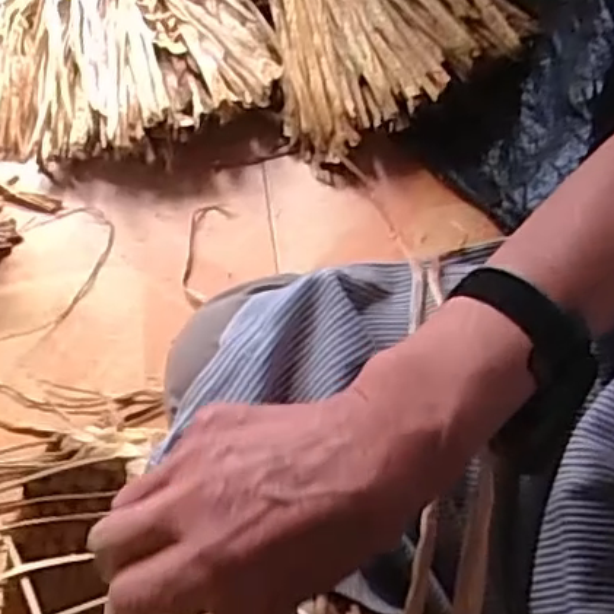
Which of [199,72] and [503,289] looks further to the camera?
[199,72]

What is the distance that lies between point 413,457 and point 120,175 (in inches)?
37.03

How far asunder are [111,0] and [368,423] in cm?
108.1

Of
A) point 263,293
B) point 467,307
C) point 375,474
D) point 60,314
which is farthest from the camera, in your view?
point 60,314

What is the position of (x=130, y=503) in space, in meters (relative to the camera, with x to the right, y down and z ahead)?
(-0.078, 0.087, 0.371)

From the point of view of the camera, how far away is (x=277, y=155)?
1193 mm

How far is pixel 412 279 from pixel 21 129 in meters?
0.894

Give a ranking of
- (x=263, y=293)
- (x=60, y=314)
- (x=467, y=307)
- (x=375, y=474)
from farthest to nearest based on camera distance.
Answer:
(x=60, y=314), (x=263, y=293), (x=467, y=307), (x=375, y=474)

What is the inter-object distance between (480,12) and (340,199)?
0.350 metres

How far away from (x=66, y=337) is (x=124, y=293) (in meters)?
0.095

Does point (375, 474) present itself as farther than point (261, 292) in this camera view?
No

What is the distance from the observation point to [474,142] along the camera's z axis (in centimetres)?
112.1

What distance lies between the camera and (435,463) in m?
0.363

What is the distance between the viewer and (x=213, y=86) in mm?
1178

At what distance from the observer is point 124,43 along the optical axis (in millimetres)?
1227

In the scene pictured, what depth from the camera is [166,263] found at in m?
1.129

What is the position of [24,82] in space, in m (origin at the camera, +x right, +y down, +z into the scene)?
(-0.447, -0.354, 1.261)

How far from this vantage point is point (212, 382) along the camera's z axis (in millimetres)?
484

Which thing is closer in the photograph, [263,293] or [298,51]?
[263,293]

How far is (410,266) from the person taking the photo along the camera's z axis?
1.815ft

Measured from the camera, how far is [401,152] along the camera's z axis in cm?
112.7

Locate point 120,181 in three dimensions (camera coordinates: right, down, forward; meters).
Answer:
(-0.279, -0.187, 1.207)

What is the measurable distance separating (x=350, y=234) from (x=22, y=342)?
0.462 meters
